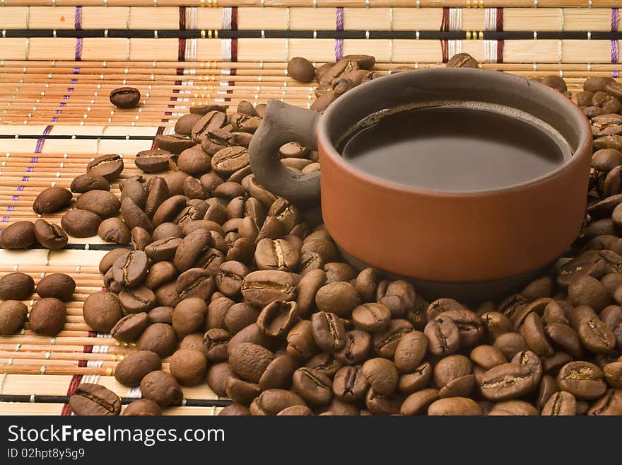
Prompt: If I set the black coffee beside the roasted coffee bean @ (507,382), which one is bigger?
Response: The black coffee.

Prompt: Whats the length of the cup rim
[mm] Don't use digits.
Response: Sixty-nine millimetres.

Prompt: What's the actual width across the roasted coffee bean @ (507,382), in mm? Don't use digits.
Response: Eight millimetres.

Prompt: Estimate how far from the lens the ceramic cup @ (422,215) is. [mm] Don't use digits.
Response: Three hundred six millimetres.

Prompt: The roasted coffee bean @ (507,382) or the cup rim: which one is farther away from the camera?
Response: The cup rim.

